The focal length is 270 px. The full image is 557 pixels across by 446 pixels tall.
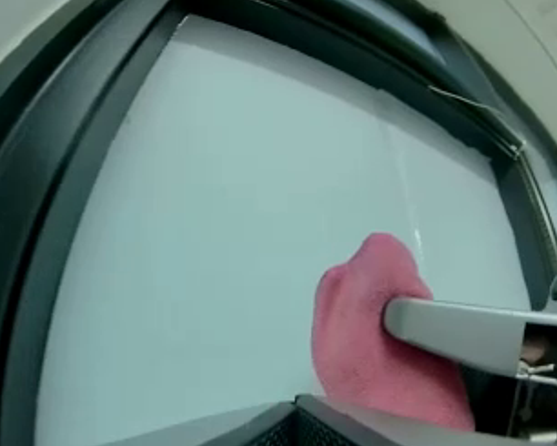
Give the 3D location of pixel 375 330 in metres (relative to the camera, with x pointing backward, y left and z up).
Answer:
(-0.146, -0.057, -0.062)

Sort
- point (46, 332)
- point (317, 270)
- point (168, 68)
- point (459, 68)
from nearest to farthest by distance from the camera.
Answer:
point (46, 332) < point (317, 270) < point (168, 68) < point (459, 68)

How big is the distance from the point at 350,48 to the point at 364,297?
475 millimetres

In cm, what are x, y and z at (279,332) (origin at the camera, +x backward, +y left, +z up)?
(-22.9, 0.0, -9.6)

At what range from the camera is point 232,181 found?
28.6 centimetres

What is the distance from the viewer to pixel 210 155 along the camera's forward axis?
290 mm

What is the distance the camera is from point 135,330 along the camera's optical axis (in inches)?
7.32

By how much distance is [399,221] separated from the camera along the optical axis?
36.7 cm

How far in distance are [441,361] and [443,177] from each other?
455 millimetres

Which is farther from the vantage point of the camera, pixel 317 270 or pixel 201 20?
pixel 201 20

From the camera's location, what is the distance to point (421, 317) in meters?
0.13

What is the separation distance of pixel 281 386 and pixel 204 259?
5.11 inches

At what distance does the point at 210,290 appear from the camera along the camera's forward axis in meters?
0.22

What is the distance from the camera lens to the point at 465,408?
11.3cm

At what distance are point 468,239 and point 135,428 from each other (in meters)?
0.54

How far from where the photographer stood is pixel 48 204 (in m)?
0.14

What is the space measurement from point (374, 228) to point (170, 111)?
0.28 meters

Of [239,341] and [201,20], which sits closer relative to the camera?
[239,341]

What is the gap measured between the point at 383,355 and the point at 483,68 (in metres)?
1.79

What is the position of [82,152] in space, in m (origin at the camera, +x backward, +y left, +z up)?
(-0.175, 0.139, 0.054)

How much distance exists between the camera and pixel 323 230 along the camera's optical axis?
303 mm

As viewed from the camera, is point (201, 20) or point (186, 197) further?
point (201, 20)

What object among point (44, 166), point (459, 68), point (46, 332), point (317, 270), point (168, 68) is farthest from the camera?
point (459, 68)
